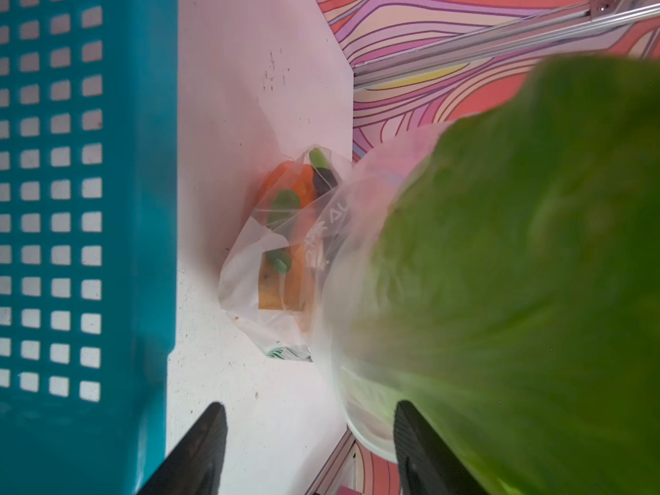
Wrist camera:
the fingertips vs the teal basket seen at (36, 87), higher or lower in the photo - Lower.
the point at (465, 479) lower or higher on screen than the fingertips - Lower.
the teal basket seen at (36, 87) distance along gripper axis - 2 in.
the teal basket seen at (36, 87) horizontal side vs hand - Left.
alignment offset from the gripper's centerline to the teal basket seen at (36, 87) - Left 4 in / up 4 in.
